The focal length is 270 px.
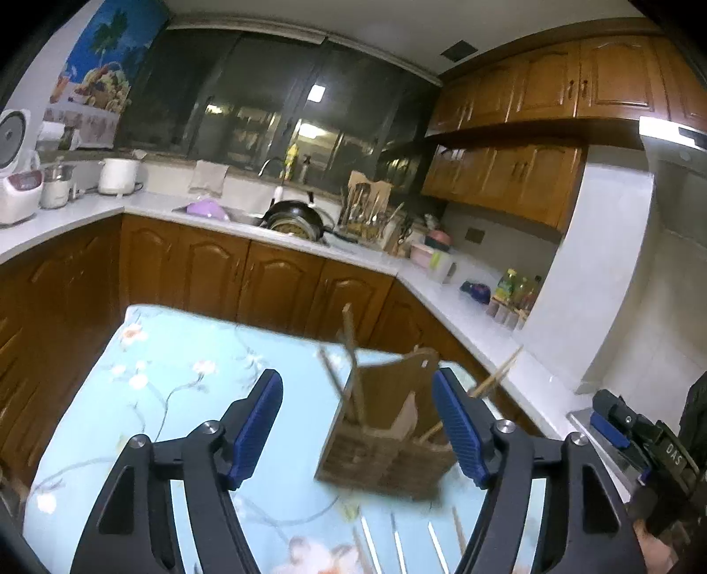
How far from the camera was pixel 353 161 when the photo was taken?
189.2 centimetres

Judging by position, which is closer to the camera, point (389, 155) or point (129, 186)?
point (129, 186)

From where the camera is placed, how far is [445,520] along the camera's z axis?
9.91 inches

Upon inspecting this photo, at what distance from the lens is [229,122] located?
154.4cm

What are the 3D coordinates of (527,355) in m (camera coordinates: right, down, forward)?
(0.613, 0.199, 0.802)

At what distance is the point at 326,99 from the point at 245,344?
1935mm

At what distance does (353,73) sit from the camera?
5.183 ft

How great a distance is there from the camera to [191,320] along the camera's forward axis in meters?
0.461

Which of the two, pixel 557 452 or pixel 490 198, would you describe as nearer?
pixel 557 452

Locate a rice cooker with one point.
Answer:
(17, 176)

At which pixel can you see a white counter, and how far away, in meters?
(442, 305), 1.063 meters

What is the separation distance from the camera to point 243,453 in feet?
0.229

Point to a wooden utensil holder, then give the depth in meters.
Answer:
(380, 445), 0.243 meters

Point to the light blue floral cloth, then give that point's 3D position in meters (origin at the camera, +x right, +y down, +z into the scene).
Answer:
[176, 352], at (-0.282, 0.089, 0.384)

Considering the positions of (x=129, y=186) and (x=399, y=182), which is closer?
(x=129, y=186)

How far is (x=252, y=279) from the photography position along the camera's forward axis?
1.169m

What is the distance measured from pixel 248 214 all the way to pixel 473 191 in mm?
1306

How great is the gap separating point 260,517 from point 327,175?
202.4 cm

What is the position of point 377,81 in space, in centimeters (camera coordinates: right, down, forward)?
(21.3, -165.8, 164.3)

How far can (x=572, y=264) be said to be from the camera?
30.40 inches

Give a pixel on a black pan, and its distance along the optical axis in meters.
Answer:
(294, 216), 1.284 meters

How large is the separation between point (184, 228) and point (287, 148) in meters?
1.090
